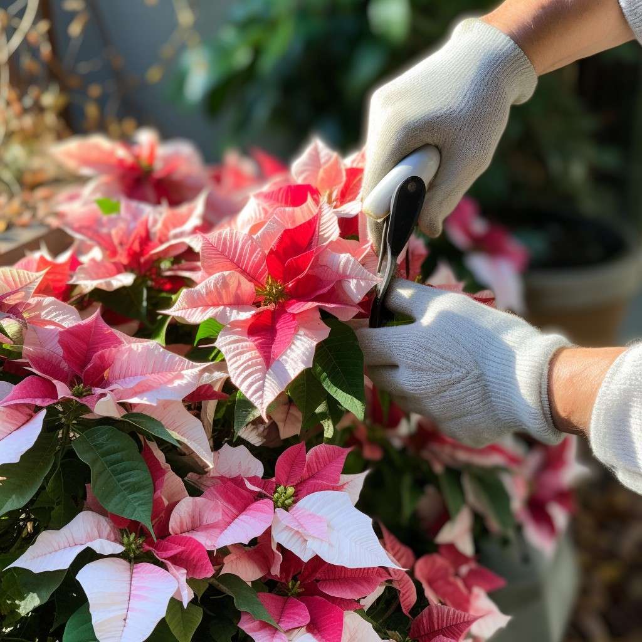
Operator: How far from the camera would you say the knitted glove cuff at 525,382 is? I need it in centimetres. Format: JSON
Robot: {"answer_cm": 81.1}
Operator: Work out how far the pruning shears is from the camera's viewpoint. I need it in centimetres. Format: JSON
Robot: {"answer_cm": 83.3}
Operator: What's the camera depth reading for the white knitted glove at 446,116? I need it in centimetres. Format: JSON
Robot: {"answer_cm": 88.8}
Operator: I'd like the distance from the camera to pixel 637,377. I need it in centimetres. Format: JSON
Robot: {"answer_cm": 77.0}
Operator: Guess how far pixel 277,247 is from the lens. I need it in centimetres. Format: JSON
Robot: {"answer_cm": 81.3}
